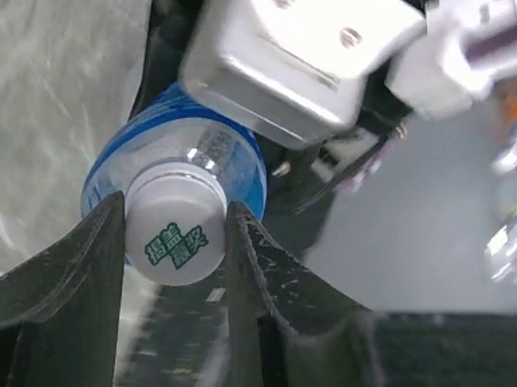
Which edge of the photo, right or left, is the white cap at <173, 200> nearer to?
left

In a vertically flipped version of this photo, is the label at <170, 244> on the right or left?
left

